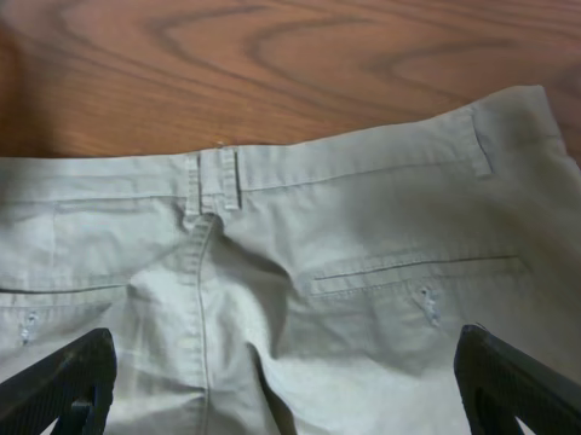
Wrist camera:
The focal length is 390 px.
How far to the side of the end effector does the waistband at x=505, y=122 lie? (in cm) A rough figure will do.
Answer:
16 centimetres to the right
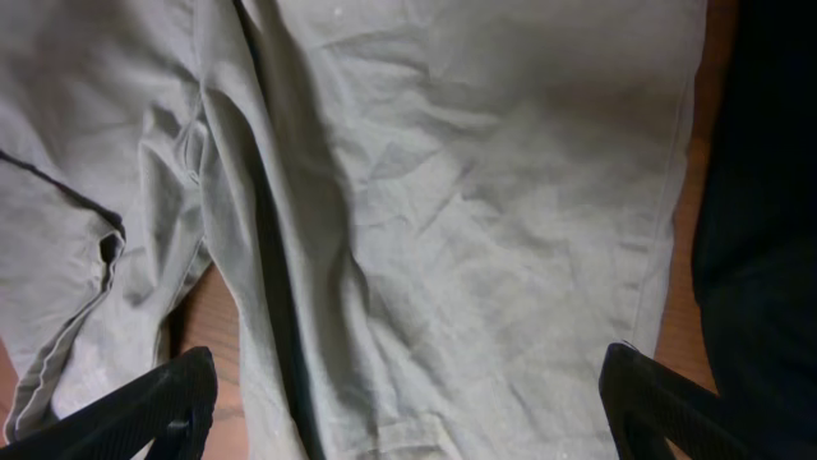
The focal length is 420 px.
How far to the side of the end effector does the black garment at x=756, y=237 lie? (in cm) A rough figure will do.
Answer:
17 centimetres to the right
